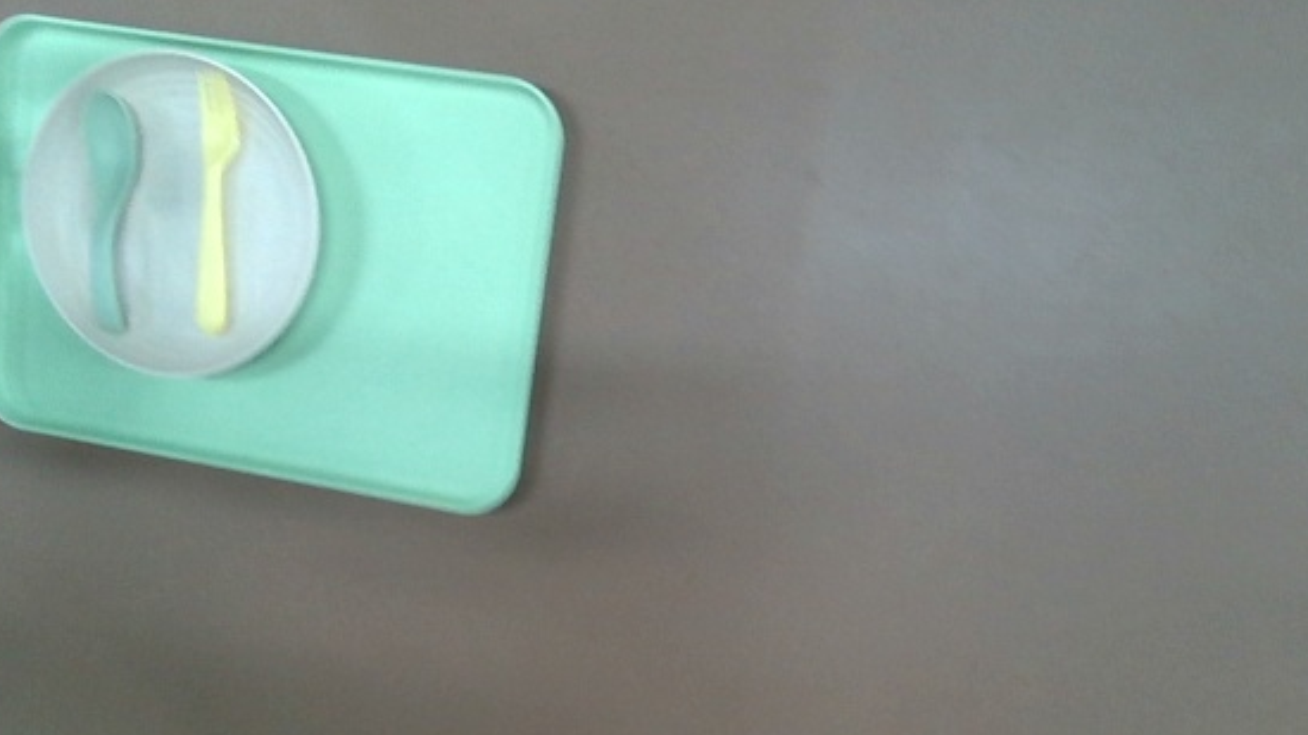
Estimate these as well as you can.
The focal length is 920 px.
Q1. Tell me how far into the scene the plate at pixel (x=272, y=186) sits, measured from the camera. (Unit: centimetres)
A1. Roughly 57 cm.

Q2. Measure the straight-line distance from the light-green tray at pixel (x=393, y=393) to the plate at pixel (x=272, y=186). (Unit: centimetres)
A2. Estimated: 15 cm.

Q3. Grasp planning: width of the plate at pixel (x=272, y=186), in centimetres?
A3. It's about 19 cm across.

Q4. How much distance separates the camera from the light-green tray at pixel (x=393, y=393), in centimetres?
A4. The light-green tray at pixel (x=393, y=393) sits about 58 cm away.

